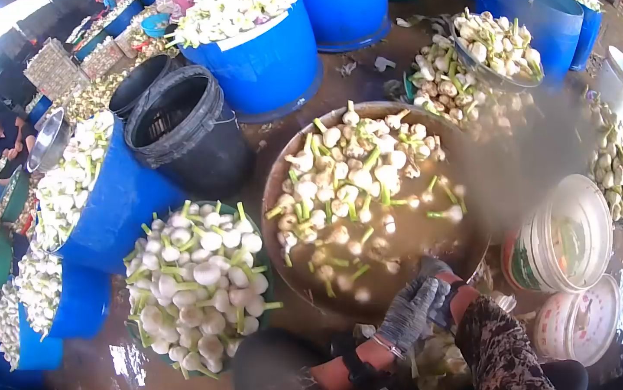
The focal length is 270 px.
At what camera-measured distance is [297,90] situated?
3.465ft

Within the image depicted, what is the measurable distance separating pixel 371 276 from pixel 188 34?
3.335ft

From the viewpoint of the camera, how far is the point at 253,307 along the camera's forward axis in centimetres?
62.9

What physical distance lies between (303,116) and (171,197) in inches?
25.11

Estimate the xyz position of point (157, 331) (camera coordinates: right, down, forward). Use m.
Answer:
(-0.414, 0.392, 0.583)

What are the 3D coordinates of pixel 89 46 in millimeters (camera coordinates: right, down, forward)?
(-2783, -1850, 2076)

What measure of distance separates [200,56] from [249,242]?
67.0cm

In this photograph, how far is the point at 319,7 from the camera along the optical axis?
92.3 cm

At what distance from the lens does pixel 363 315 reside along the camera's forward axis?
612 millimetres

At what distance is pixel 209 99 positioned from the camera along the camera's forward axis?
68.6cm

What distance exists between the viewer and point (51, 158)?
533mm

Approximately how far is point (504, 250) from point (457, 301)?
382 millimetres

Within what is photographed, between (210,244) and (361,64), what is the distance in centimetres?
101.7

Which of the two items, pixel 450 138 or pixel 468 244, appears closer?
pixel 468 244

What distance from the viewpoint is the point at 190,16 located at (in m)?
0.78

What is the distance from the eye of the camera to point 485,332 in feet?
1.04

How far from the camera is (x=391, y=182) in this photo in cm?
70.0

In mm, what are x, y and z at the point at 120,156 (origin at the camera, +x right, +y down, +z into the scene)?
(-594, -112, 670)

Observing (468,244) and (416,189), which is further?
(416,189)

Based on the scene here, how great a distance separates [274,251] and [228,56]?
2.141 feet
